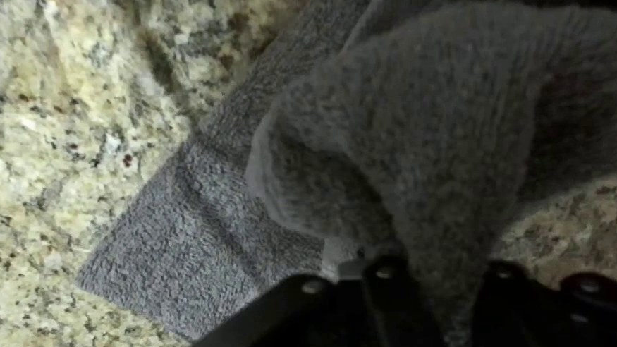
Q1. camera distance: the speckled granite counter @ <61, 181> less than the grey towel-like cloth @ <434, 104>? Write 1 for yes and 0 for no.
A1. 0

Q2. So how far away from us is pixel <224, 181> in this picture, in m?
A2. roughly 0.209m

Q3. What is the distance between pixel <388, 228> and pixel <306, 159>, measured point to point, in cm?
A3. roughly 3.0cm

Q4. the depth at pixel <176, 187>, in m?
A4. roughly 0.214m

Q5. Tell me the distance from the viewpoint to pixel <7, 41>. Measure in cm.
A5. roughly 22.0cm

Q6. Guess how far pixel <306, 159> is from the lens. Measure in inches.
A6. roughly 5.6in

